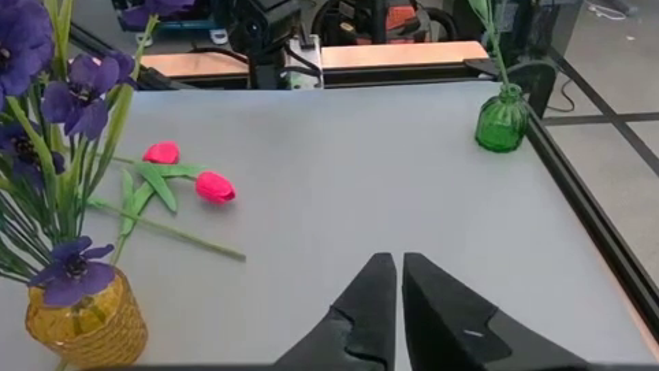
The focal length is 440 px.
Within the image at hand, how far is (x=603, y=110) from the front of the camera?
2.14 m

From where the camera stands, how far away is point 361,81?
725mm

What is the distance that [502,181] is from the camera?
0.54m

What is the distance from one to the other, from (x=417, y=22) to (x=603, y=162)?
1007mm

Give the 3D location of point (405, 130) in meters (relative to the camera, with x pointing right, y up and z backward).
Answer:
(0.107, 0.077, -0.618)

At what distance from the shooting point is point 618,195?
1.69 metres

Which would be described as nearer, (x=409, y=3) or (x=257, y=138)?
(x=257, y=138)

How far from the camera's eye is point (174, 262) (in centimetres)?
46.6

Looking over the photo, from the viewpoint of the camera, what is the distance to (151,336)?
0.41 meters

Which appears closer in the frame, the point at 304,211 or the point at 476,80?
the point at 304,211

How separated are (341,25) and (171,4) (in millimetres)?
1745

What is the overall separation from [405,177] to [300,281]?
7.67 inches

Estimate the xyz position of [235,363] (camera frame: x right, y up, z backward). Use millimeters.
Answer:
(-81, -155, -386)

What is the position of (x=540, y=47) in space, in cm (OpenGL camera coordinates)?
(106.2, 69.4, -216.2)

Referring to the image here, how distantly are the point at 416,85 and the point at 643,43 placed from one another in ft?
9.30

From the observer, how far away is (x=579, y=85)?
7.602ft

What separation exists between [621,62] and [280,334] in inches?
113.58

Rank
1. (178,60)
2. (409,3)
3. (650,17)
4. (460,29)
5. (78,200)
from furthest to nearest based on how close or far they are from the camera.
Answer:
(650,17), (460,29), (409,3), (178,60), (78,200)

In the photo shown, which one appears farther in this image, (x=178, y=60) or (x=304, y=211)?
(x=178, y=60)

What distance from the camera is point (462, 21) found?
2214 mm

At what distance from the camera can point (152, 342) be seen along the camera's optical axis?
40.3cm

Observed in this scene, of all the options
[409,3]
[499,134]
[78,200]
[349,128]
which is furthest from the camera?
[409,3]

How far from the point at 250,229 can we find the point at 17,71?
1.126 feet
